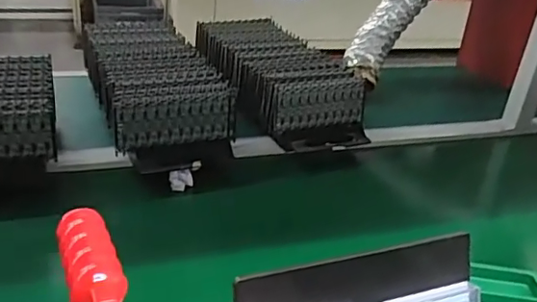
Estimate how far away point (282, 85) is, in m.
0.96
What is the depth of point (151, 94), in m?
0.89
